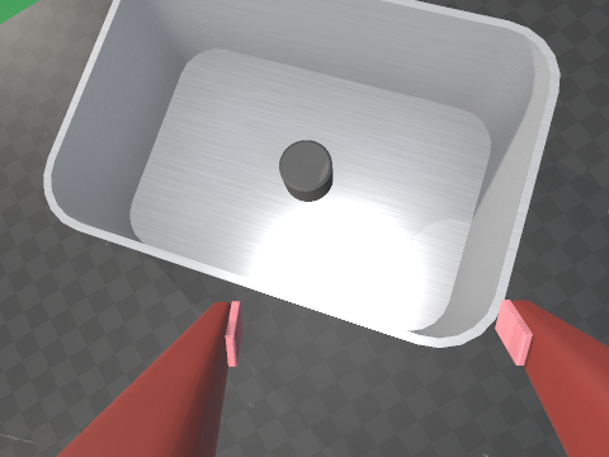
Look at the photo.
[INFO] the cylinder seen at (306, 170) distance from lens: 8.9 inches
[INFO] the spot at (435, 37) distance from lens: 7.8 inches
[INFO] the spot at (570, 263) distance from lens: 9.3 inches
